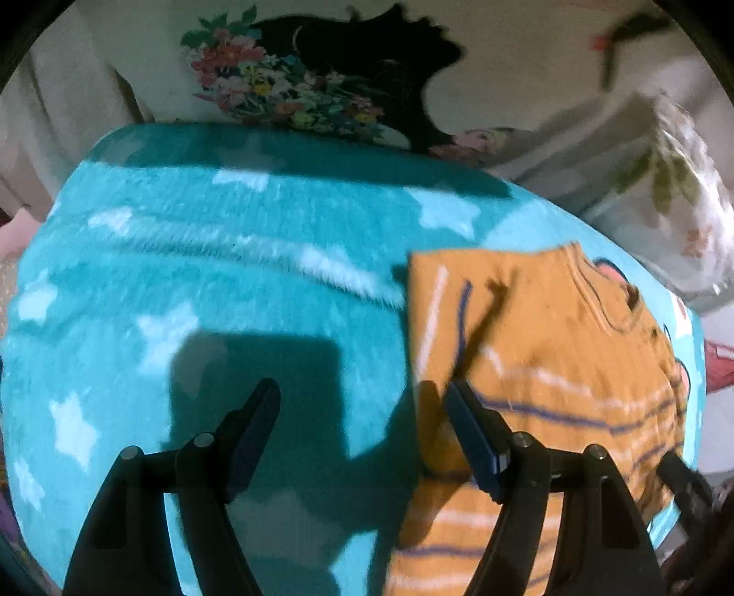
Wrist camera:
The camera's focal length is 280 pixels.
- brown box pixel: Can't see any brown box.
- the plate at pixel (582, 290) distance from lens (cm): Not in the image.
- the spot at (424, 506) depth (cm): 11.1
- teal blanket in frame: Yes.
